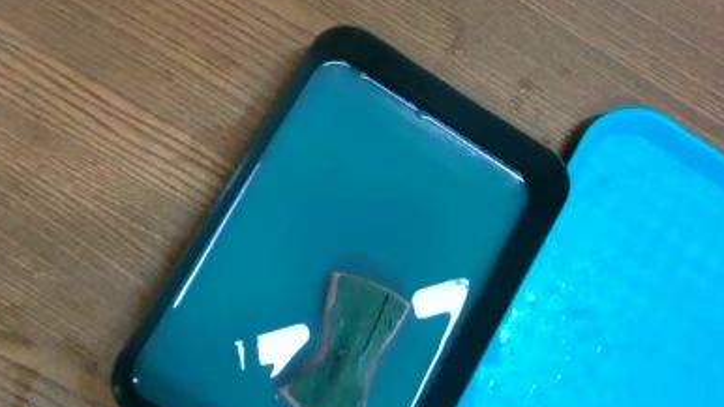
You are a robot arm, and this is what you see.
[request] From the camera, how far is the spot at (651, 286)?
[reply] 45.2cm.
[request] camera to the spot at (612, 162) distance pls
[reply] 46.1cm.
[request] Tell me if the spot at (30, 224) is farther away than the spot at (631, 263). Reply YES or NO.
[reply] NO.
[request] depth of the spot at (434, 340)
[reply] 40.4cm.
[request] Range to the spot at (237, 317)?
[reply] 37.4cm.
